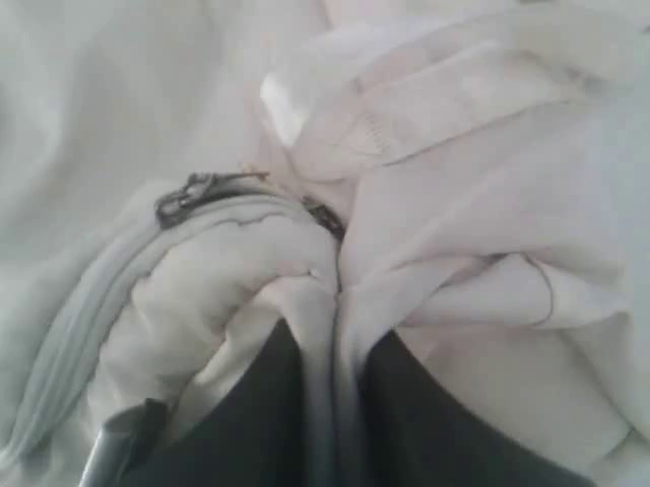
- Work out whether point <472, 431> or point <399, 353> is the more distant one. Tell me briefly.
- It would be point <399, 353>.
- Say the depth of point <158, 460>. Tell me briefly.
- Depth: 6.6cm.
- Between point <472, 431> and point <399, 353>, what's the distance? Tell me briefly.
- The distance is about 2.6cm.
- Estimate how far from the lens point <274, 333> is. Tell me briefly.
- I'd say 10.7cm.
